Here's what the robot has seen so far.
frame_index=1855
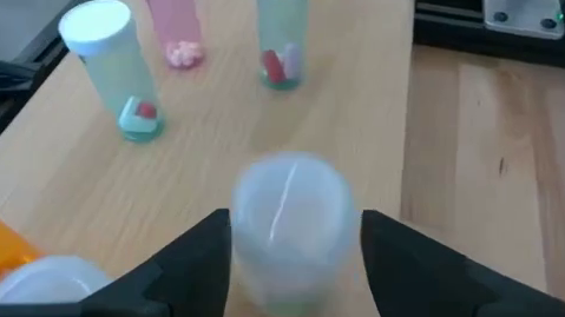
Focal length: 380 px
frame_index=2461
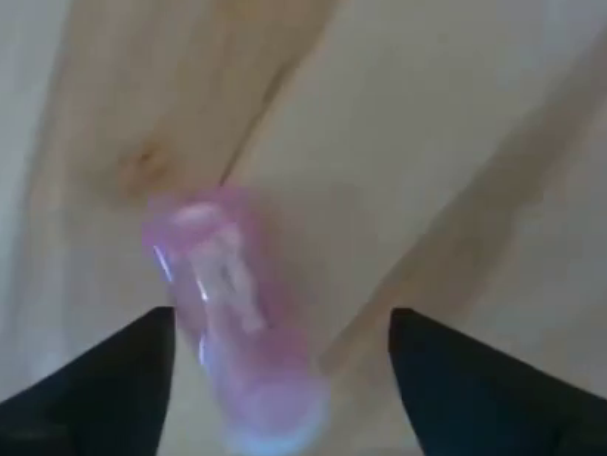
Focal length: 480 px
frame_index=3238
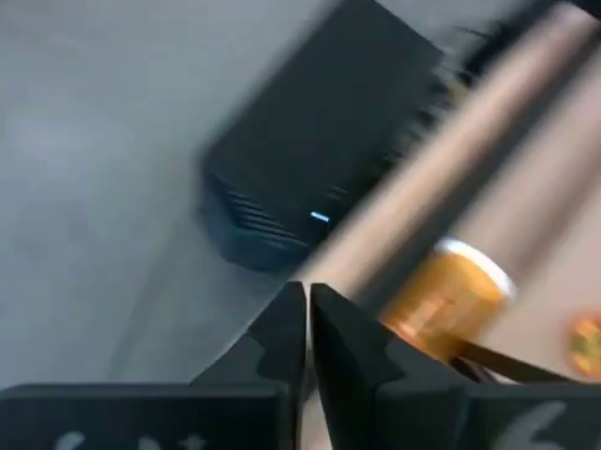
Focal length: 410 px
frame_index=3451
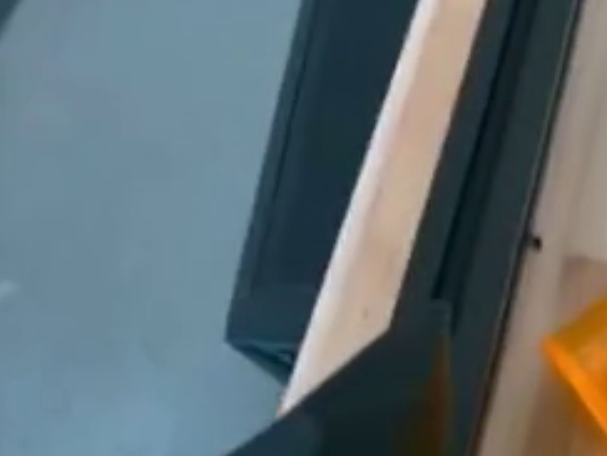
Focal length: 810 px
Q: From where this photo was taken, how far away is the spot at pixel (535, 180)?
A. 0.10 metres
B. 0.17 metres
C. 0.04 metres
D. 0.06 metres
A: B
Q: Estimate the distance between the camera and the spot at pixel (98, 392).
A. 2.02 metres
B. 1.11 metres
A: B
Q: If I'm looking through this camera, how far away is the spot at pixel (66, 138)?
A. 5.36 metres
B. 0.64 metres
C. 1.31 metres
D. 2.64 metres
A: C
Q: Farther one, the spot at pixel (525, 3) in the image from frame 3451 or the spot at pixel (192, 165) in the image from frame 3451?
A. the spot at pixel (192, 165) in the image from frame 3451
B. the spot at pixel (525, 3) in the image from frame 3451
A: A
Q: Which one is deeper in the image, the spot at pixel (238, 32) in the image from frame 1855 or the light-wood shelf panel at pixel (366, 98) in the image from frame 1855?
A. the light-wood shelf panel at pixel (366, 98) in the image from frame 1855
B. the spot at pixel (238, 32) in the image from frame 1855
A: B
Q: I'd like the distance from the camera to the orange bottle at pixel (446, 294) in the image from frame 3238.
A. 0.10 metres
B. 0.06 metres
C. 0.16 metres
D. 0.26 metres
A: D
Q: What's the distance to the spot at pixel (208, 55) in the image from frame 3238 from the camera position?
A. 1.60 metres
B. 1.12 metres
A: B
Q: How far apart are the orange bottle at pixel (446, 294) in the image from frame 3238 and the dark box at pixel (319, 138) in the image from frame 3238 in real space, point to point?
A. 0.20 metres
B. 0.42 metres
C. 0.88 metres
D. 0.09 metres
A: B
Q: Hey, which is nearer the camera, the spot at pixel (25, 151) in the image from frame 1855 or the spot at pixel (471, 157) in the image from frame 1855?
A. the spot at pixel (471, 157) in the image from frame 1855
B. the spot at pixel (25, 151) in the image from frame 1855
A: B
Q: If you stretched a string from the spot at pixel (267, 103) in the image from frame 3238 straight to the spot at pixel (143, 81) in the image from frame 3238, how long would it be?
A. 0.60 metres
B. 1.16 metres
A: A
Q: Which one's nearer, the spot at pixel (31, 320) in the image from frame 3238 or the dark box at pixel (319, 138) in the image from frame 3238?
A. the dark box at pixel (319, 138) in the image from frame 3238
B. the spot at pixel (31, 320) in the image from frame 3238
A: A
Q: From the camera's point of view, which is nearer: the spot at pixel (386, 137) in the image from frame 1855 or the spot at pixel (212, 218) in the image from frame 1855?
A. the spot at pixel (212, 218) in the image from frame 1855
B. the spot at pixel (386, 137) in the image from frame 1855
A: A
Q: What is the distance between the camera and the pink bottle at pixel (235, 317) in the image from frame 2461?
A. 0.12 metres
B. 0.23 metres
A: A
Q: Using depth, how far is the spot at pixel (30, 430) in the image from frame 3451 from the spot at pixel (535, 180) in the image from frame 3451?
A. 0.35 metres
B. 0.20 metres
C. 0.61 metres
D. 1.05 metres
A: D
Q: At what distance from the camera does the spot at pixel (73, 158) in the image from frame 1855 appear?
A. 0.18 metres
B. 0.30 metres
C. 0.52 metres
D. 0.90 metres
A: A
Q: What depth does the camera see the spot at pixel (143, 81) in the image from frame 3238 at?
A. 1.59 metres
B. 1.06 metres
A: B
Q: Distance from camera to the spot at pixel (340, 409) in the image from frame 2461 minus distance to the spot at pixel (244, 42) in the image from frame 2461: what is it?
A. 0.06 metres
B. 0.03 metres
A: A
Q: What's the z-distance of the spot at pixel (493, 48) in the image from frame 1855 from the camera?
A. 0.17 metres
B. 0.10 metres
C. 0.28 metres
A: C
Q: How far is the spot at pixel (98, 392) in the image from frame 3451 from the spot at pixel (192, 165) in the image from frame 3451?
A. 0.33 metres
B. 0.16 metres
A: A
